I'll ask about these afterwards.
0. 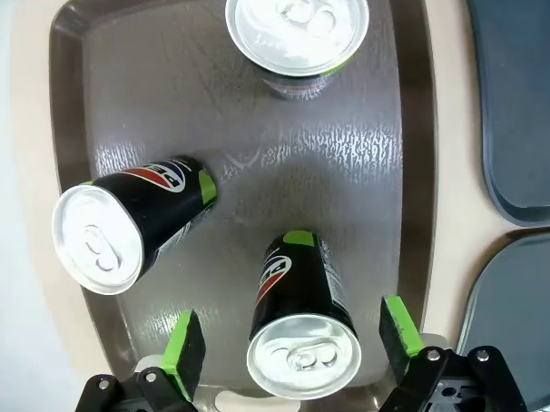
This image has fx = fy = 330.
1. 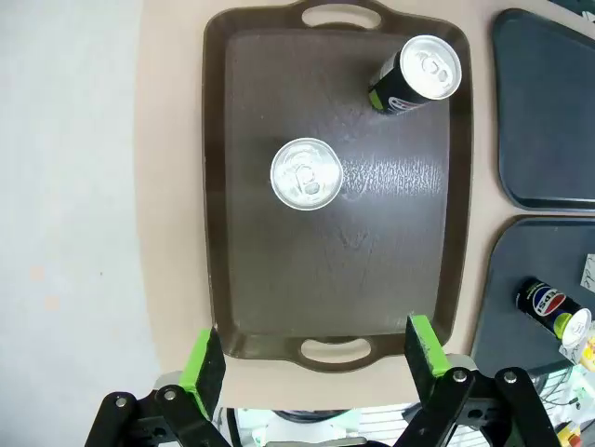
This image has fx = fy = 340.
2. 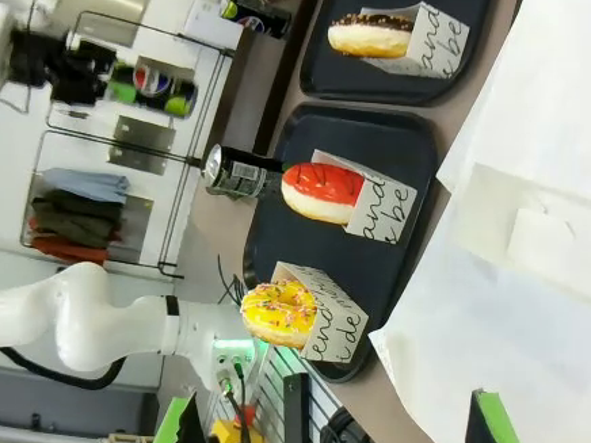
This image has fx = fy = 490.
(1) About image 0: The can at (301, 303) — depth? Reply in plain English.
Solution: Its depth is about 13.7 cm.
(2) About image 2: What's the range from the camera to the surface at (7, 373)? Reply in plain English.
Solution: Estimated at 362.8 cm.
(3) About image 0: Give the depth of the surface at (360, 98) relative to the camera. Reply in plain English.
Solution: I'd estimate 21.8 cm.
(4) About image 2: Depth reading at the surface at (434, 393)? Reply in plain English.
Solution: Close to 30.7 cm.
